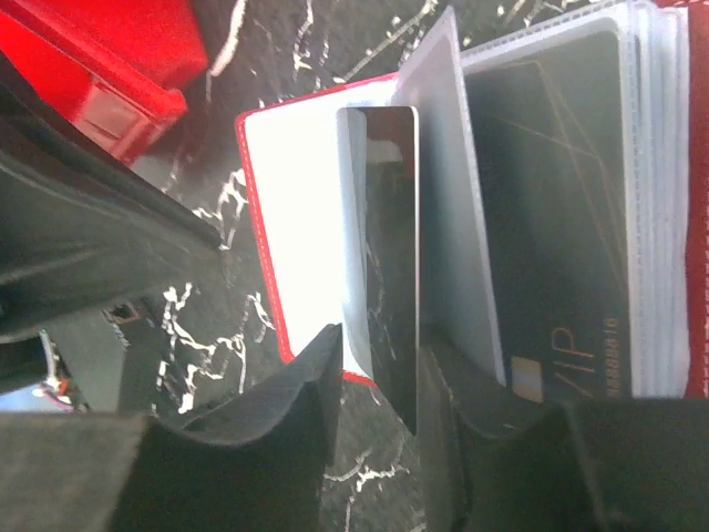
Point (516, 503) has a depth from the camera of 4.7cm.
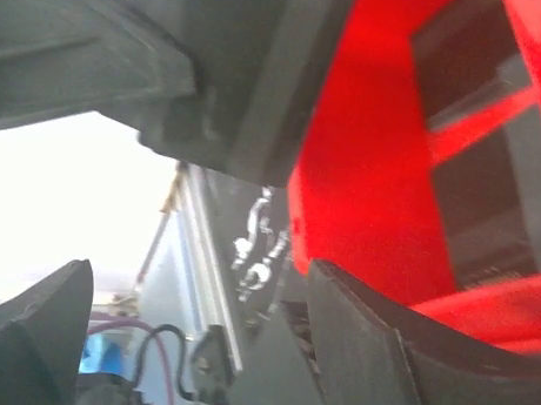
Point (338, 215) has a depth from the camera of 22.1cm.
